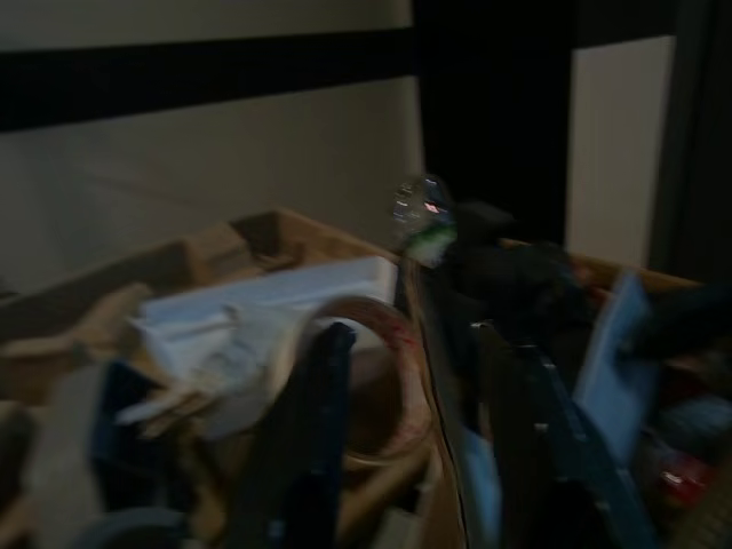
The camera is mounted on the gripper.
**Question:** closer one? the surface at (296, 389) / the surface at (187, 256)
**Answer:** the surface at (296, 389)

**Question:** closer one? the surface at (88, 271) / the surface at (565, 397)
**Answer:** the surface at (565, 397)

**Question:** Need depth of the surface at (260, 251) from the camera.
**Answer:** 456 millimeters

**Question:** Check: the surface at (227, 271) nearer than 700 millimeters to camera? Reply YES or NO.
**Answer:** YES

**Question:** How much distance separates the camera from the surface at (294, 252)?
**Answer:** 450 millimeters

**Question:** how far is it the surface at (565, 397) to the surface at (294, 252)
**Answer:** 392 millimeters

